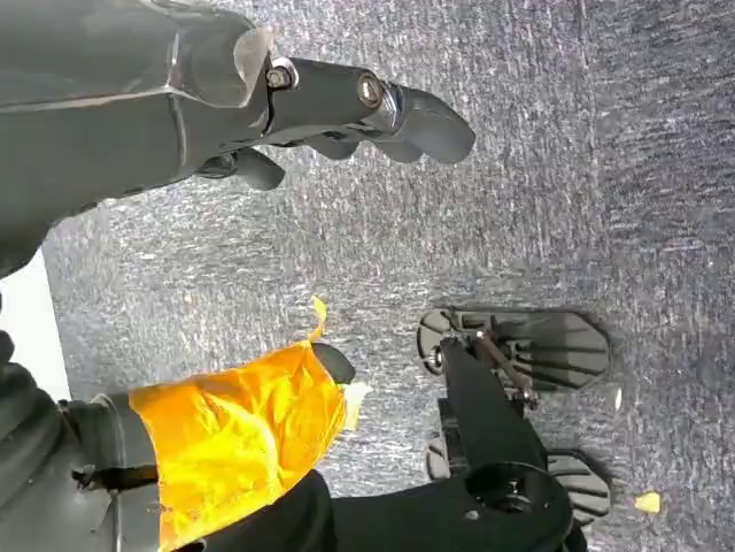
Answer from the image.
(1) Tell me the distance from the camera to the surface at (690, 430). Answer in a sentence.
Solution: In camera coordinates, the surface at (690, 430) has a depth of 562 mm.
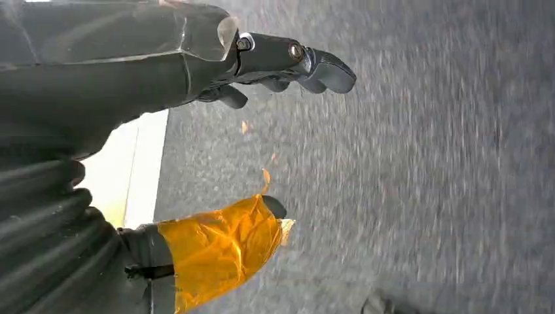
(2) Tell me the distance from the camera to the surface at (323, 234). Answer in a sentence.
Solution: In camera coordinates, the surface at (323, 234) has a depth of 703 mm.
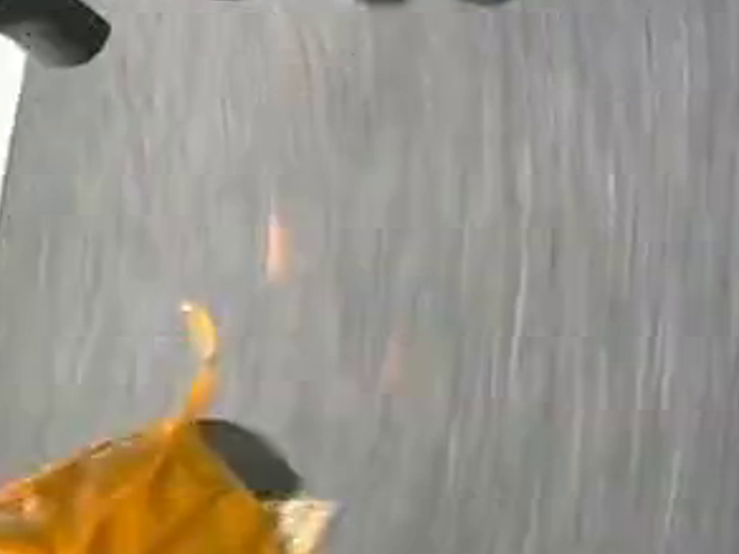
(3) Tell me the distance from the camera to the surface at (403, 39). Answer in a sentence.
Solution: In camera coordinates, the surface at (403, 39) has a depth of 917 mm.
